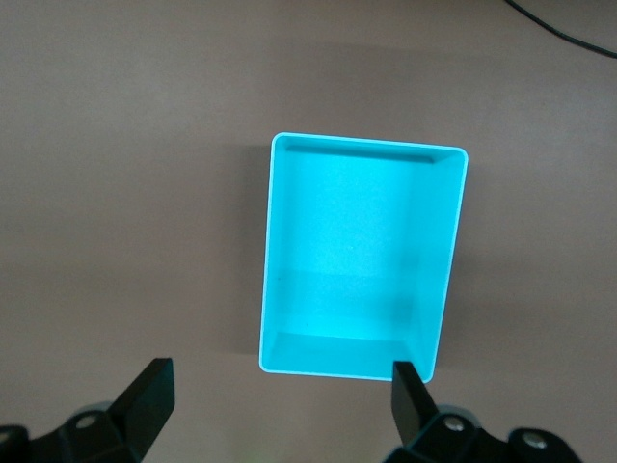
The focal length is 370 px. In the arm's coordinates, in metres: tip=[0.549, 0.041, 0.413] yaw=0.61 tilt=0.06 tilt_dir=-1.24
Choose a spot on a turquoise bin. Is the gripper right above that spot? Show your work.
Turquoise bin: pixel (362, 211)
Spot straight below the gripper: (305, 226)
Gap right in the image ~ 0.088 m
Gap up in the image ~ 0.021 m
Image right, in the arm's axes = (cos(yaw), sin(yaw)) = (cos(0.61), sin(0.61)) = (0.820, 0.573)
Image up, in the arm's axes = (-sin(yaw), cos(yaw)) = (-0.573, 0.820)
Move = gap right * image right + gap up * image up = 0.088 * (0.820, 0.573) + 0.021 * (-0.573, 0.820) = (0.060, 0.068) m
Goal = tip + move = (0.549, 0.041) + (0.060, 0.068) = (0.609, 0.109) m
Distance to move = sqrt(0.060**2 + 0.068**2) = 0.091 m
Lined up (within 0.02 m)? 0.091 >= 0.02, so no
